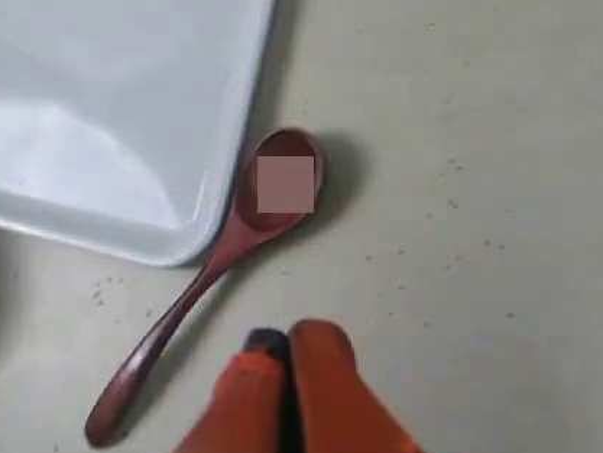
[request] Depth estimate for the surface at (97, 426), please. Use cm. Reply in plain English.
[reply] The estimated depth of the surface at (97, 426) from the camera is 33.3 cm.
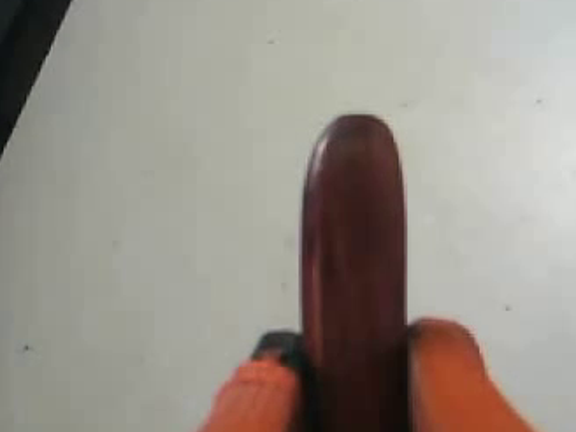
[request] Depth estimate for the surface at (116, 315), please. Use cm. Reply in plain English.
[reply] The estimated depth of the surface at (116, 315) from the camera is 40.2 cm.
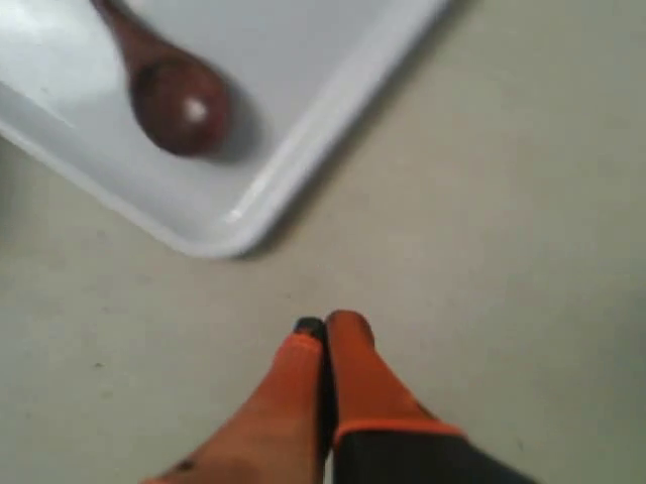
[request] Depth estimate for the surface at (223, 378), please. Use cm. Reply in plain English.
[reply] The estimated depth of the surface at (223, 378) from the camera is 25.8 cm.
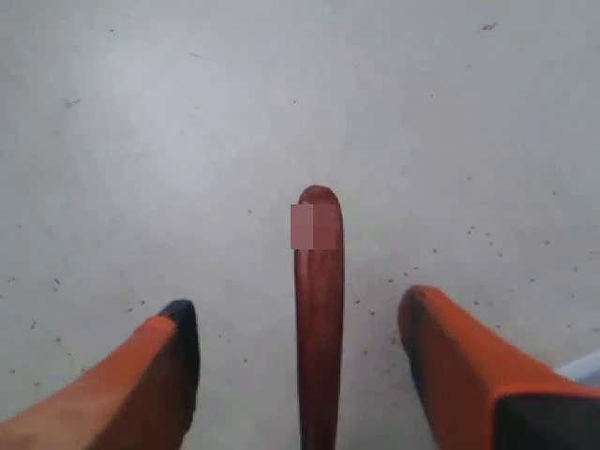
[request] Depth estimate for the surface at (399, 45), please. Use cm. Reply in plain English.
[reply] The estimated depth of the surface at (399, 45) from the camera is 21.2 cm.
